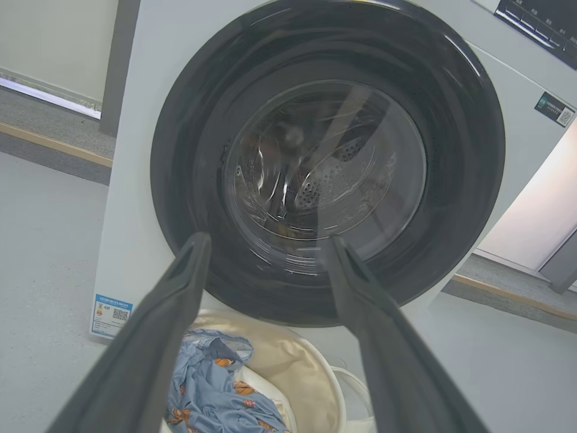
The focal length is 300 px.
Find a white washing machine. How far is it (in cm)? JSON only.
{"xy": [359, 121], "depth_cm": 41.7}
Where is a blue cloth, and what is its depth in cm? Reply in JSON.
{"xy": [217, 405], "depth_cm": 41.1}
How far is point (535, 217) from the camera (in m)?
1.478
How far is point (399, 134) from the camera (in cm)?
41.3
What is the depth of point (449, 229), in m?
0.440
